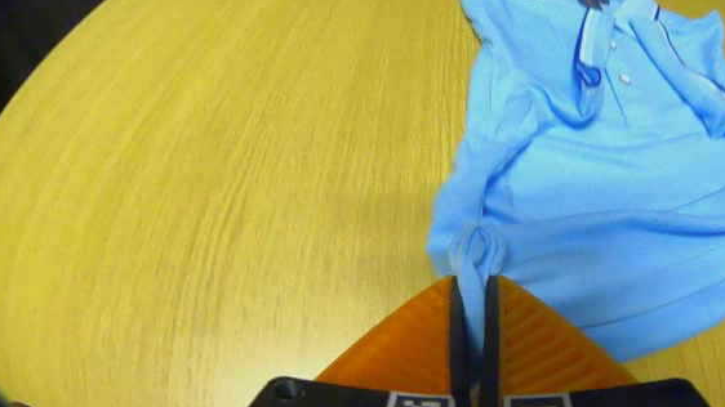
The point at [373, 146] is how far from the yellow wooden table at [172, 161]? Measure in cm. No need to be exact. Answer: 13
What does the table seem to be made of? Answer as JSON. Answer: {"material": "wood"}
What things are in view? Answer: A blue polo shirt, a wooden table and an orange-and-black gripper are in view.
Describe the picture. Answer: A gripper with orange and black fingers pinches part of a light blue polo shirt lying on a yellowish wooden table.
